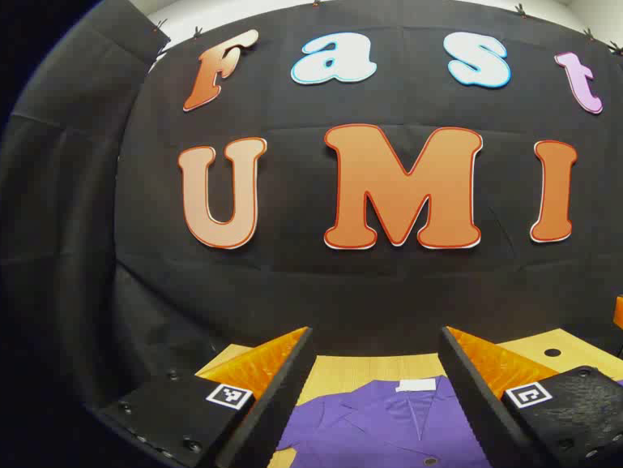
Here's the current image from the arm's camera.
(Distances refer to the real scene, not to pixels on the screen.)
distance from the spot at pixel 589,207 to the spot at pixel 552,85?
Just about 44.7cm.

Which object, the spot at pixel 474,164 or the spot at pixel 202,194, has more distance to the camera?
My answer is the spot at pixel 202,194.

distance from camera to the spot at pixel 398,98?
I'd say 53.6cm.

